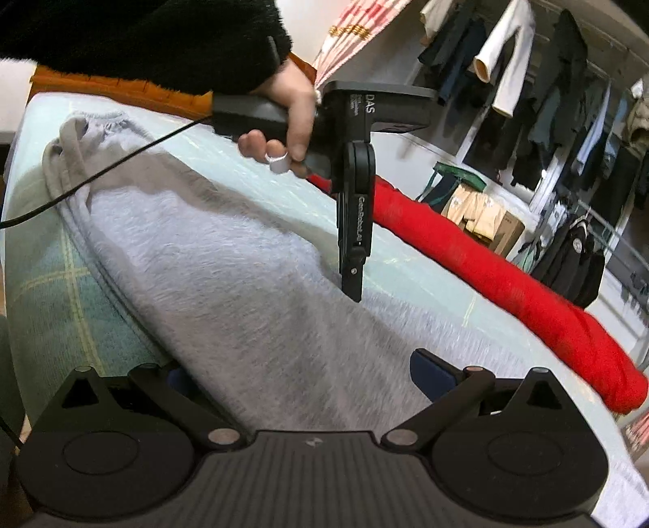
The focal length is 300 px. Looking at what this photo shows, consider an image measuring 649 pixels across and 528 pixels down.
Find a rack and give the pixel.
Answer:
(614, 231)

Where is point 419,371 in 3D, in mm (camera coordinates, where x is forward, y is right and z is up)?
(120, 45, -39)

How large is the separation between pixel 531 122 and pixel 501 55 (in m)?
0.509

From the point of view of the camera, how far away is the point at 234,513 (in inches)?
1.46

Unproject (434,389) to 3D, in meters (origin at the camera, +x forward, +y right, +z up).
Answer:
(0.106, 0.047, -0.042)

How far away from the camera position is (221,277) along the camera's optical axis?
0.205 m

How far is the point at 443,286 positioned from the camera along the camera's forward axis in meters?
0.573

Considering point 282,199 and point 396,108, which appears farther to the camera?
point 282,199

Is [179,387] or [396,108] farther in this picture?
[396,108]

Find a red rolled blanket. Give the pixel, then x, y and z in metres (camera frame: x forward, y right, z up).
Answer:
(507,285), at (0.696, 0.516, -0.015)

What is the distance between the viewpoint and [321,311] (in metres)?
0.227

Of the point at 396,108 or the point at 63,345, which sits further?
the point at 396,108

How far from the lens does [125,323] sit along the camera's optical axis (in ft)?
0.461

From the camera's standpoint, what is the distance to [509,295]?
69.1cm

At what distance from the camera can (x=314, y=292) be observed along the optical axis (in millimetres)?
247

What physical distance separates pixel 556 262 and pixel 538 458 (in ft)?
5.948

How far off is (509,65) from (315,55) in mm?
1319

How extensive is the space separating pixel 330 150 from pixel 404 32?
9.013ft

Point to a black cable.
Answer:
[107,170]

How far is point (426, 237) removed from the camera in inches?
30.81
